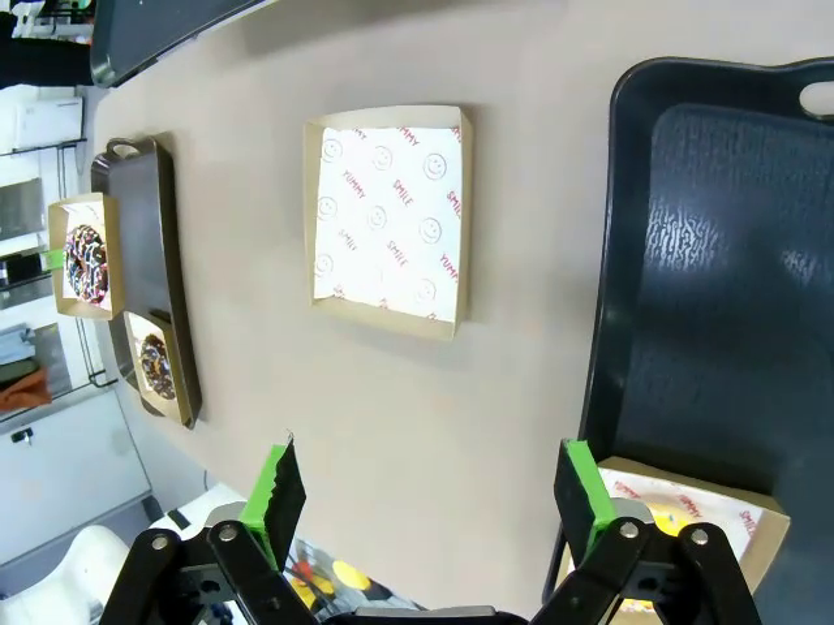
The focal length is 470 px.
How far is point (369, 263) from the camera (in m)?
0.349
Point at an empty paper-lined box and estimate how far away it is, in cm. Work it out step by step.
Position in the image: (392, 222)
Edges: (388, 107), (388, 328)
Span in the image = 328 - 107 = 221 px
True span ≈ 15.6 cm
Distance from the camera = focal length × true span / span in the image = 470 × 15.6 / 221 = 33.2 cm
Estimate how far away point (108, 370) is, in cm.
347.1
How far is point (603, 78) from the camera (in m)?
0.223
